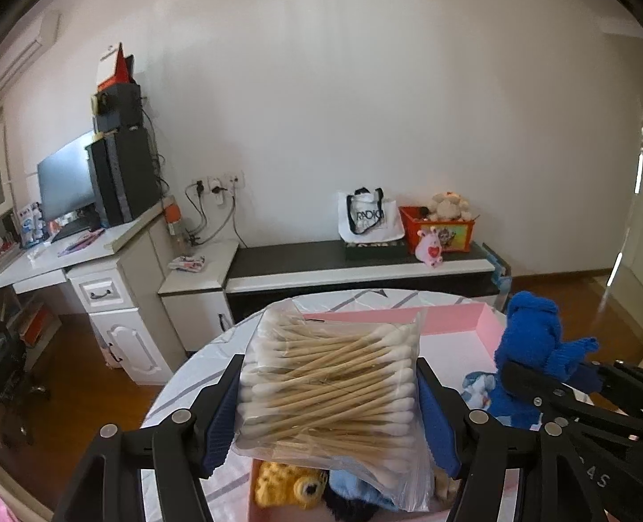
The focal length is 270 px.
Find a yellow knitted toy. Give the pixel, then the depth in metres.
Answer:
[283,485], 0.171 metres

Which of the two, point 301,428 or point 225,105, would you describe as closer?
point 301,428

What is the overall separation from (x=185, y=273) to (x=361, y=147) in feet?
3.062

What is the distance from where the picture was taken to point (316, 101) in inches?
40.06

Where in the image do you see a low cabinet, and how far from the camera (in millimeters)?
(362, 264), 1139 millimeters

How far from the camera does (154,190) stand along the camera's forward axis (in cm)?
105.1

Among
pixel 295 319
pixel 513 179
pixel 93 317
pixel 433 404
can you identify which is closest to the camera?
pixel 433 404

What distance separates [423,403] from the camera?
3.68 inches

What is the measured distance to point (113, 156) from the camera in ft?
2.489

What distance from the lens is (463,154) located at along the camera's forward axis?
3.772 feet

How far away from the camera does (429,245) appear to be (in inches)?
43.23

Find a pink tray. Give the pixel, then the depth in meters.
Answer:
(464, 319), 0.358 meters

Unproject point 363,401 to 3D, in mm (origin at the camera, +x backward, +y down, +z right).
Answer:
(-96, 54, 16)

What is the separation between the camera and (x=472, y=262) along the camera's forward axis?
1.164 meters

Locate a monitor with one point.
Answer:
[65,183]

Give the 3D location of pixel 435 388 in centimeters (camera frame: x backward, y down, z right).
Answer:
(-8.9, 4.7, 4.3)

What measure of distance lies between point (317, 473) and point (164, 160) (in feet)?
4.313

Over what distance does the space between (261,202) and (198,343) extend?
2.296 feet

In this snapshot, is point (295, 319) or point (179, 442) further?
point (295, 319)

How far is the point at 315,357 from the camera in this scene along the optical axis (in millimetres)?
107

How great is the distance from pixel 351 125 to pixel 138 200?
94.0cm
